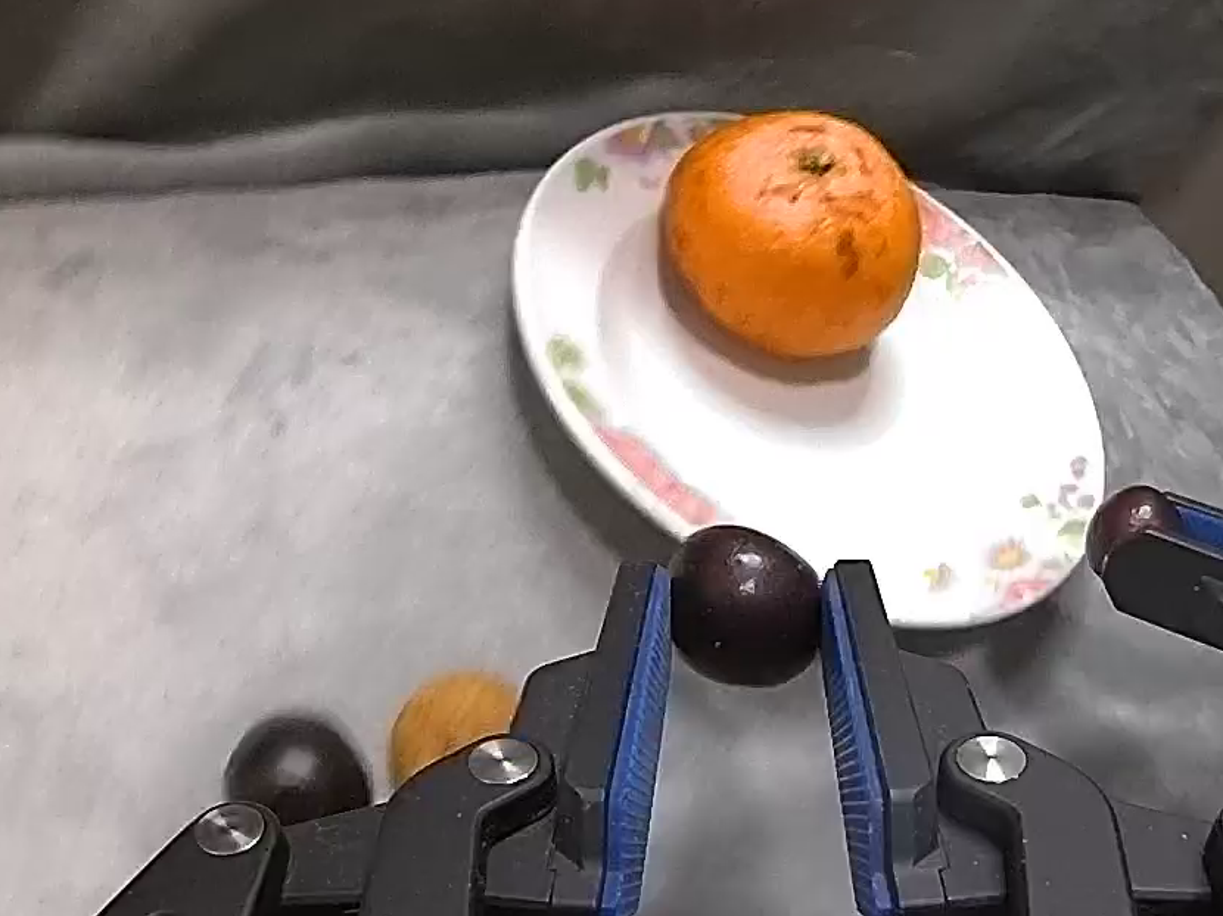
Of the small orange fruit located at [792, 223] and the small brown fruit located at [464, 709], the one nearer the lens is the small brown fruit.
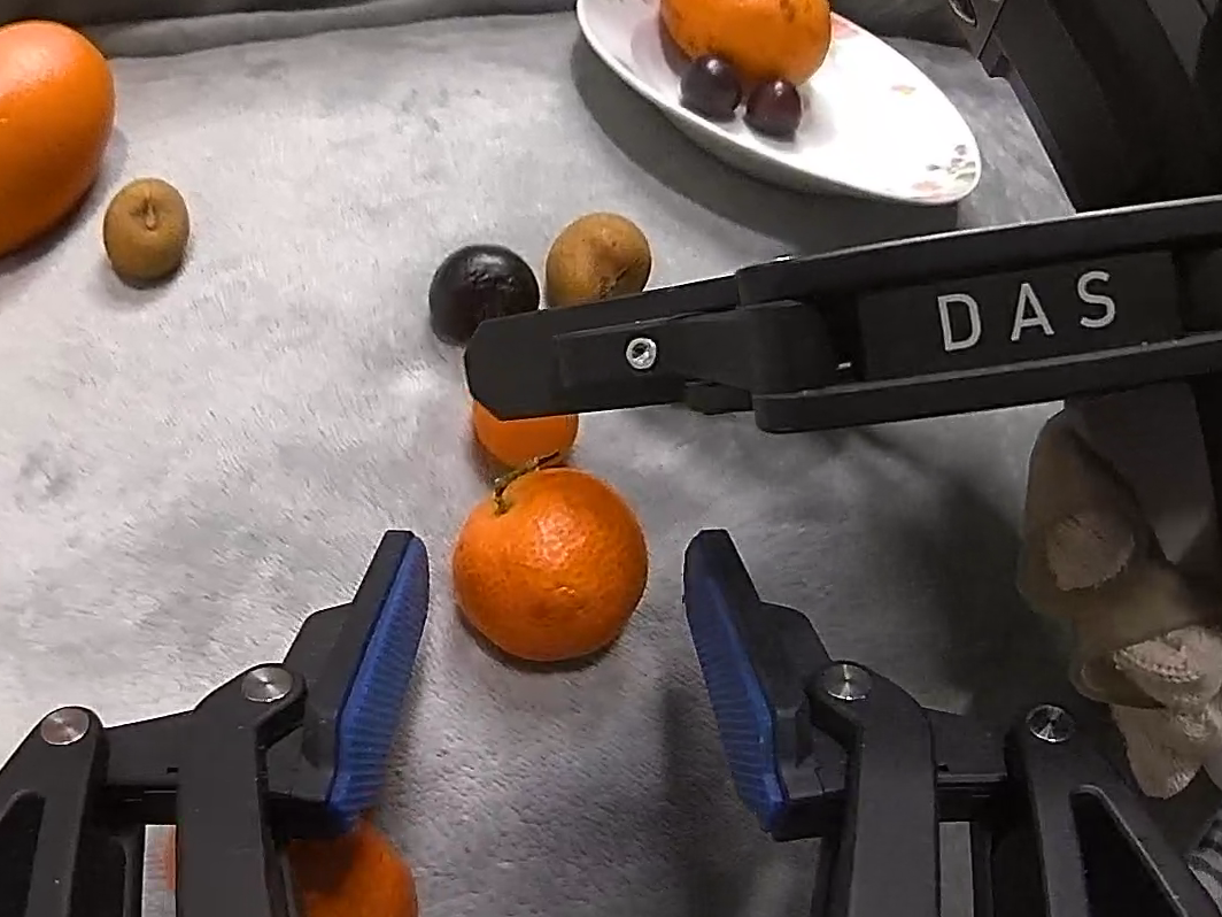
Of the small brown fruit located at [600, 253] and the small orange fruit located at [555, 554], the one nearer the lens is the small orange fruit.
